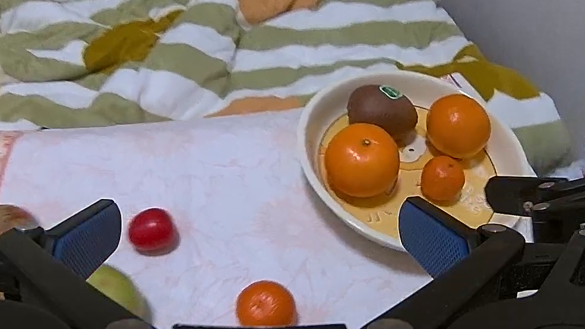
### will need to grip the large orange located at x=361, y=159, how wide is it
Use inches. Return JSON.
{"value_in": 2.2}

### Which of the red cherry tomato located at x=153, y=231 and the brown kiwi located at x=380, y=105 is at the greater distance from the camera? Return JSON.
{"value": "brown kiwi"}

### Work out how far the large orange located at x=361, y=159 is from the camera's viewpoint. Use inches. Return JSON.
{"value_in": 12.4}

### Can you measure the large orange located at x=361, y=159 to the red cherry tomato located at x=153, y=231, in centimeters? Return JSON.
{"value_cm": 15.6}

